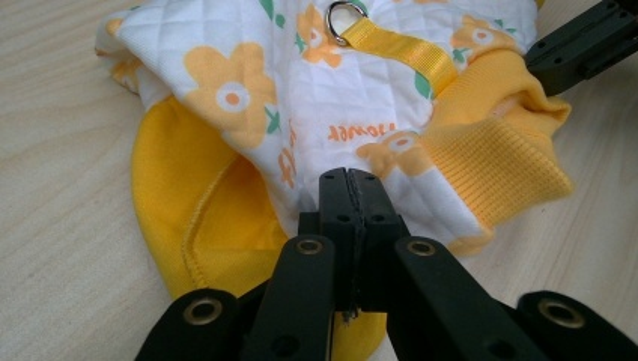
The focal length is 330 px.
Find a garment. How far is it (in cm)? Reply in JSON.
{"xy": [277, 107], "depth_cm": 9.0}
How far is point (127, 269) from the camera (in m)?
0.102
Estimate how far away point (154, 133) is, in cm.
9.9
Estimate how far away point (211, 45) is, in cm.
8.7
